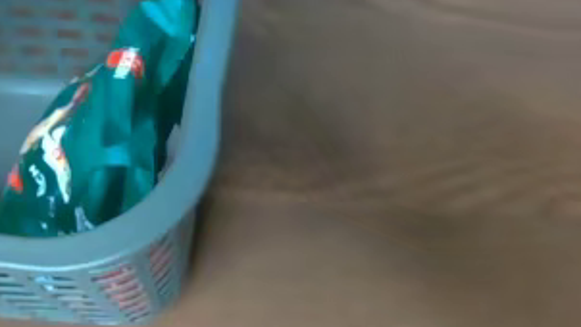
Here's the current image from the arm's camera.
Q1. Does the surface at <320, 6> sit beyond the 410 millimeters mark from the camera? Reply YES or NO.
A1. YES

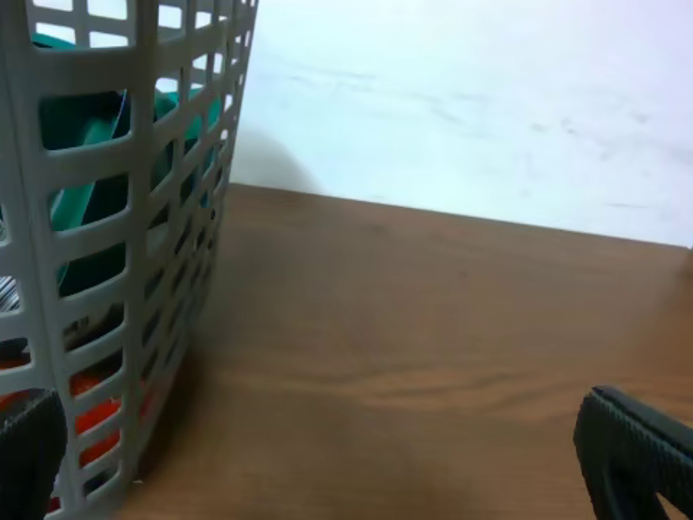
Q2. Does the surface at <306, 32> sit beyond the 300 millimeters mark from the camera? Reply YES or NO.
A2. YES

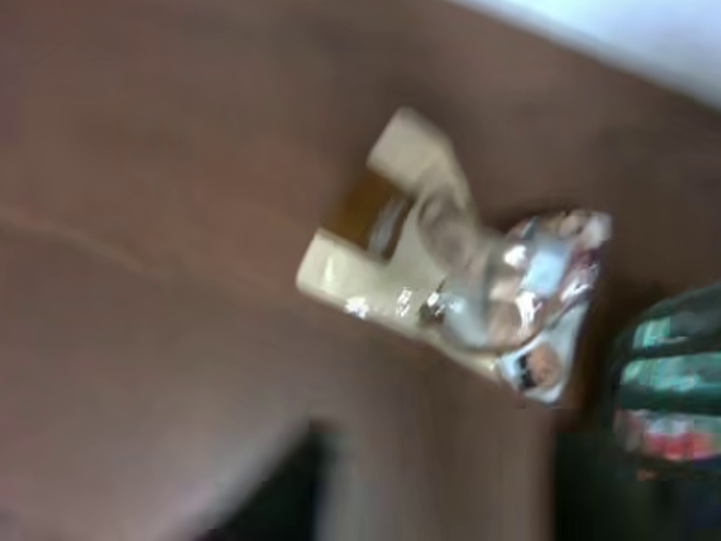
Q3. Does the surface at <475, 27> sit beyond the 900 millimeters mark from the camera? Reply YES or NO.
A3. NO

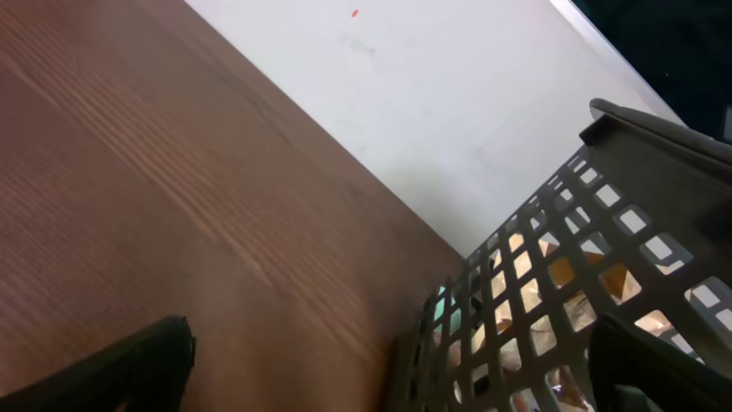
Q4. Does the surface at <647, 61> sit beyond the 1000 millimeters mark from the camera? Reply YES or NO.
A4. NO

